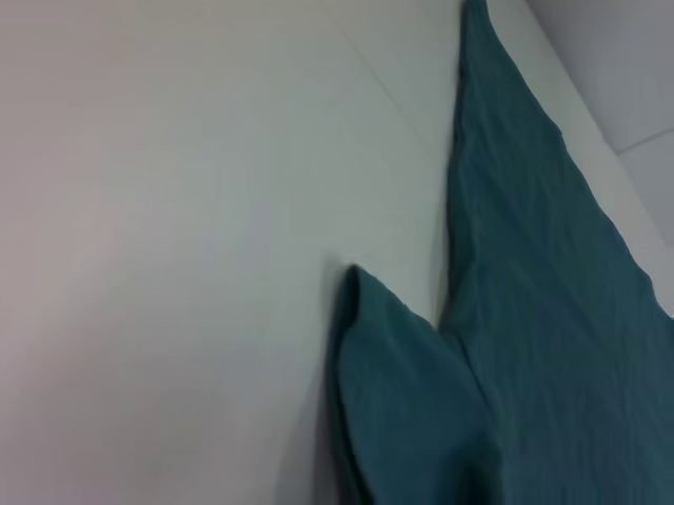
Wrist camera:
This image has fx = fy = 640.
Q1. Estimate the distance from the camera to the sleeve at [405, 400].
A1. ~10.1 inches.

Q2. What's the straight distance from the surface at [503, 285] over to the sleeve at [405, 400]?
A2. ~6.3 inches.

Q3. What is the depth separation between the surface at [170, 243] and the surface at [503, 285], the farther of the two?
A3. ~8.0 inches.

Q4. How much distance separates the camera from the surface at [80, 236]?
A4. ~6.5 inches.

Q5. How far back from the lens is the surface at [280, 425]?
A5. ~7.8 inches.

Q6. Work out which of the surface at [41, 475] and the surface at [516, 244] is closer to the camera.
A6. The surface at [41, 475].

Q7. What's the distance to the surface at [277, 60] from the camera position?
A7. ~11.1 inches.

